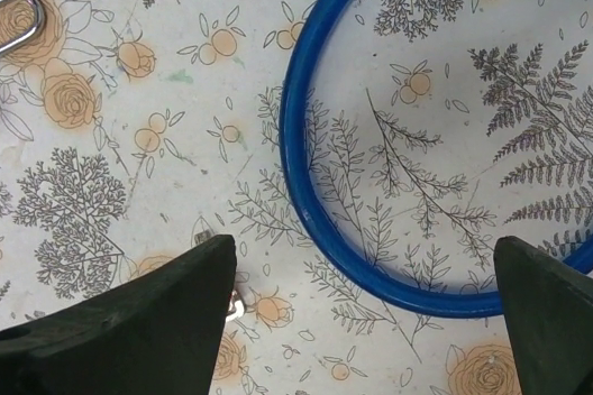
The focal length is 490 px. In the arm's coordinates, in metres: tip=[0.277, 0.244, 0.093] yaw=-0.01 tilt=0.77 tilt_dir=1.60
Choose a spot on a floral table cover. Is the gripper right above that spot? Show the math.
Floral table cover: pixel (480, 111)
Where the gripper would land: (373, 206)
Gap right in the image ≈ 0.051 m
Gap up in the image ≈ 0.046 m
Image right, in the arm's axes = (cos(yaw), sin(yaw)) = (cos(-0.01), sin(-0.01)) = (1.000, -0.010)
Image up, in the arm's axes = (-sin(yaw), cos(yaw)) = (0.010, 1.000)
Move = gap right · image right + gap up · image up = 0.051 · (1.000, -0.010) + 0.046 · (0.010, 1.000) = (0.051, 0.045) m
Goal = tip + move = (0.277, 0.244) + (0.051, 0.045) = (0.328, 0.289) m
Distance to move = √(0.051² + 0.045²) = 0.068 m
Lined up (within 0.02 m)? 0.068 ≥ 0.02, so no
